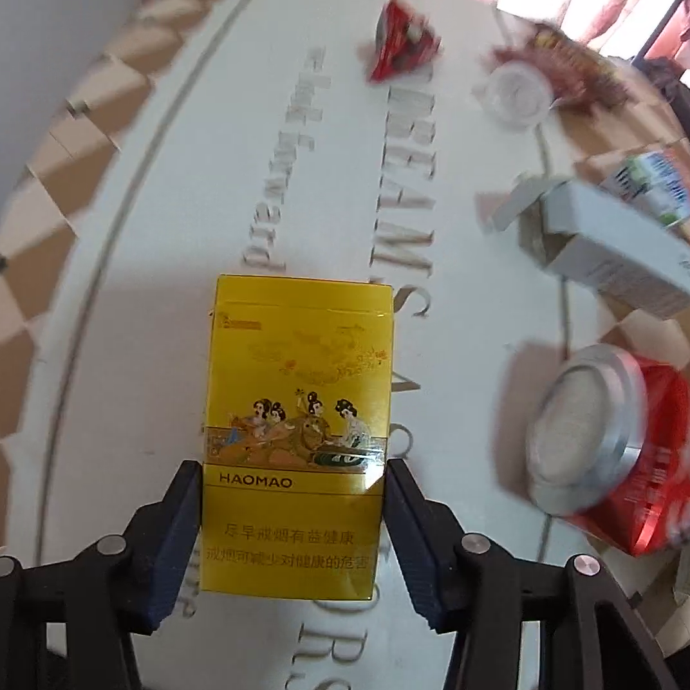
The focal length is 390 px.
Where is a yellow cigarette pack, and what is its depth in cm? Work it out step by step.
Location: (300, 353)
Endpoints: (205, 432), (386, 444)
Span in the image = √((386 - 205)² + (444 - 432)²) = 181 px
True span ≈ 5.2 cm
Distance from the camera = focal length × true span / span in the image = 390 × 5.2 / 181 = 11.2 cm
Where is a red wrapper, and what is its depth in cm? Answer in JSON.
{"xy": [404, 39], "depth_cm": 16.9}
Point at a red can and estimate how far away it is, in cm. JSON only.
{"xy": [626, 403], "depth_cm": 9.5}
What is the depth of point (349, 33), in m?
0.208
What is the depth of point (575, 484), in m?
0.109
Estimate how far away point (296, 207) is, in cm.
17.4
